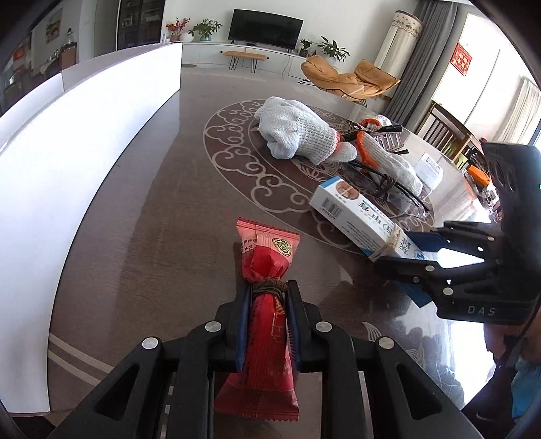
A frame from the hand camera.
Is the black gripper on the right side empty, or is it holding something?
Holding something
Of the red snack packet at (267, 270) and the spot at (345, 87), which one is farther from the camera? Reply in plain English.
The spot at (345, 87) is further.
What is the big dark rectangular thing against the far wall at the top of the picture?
It looks like a flat-screen television.
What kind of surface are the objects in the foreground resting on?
They are on a dark, glossy tabletop with a decorative circular pattern.
